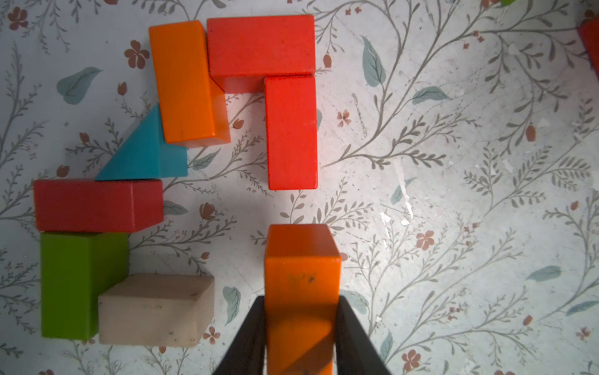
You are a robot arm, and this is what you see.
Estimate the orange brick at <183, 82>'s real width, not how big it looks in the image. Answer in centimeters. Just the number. 3.0
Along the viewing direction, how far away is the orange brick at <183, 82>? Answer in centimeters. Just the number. 11.7
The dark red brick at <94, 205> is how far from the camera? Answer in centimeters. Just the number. 12.1
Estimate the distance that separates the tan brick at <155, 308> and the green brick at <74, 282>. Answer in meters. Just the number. 0.049
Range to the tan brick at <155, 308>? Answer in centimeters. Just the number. 12.6
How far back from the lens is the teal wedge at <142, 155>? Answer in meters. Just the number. 0.119
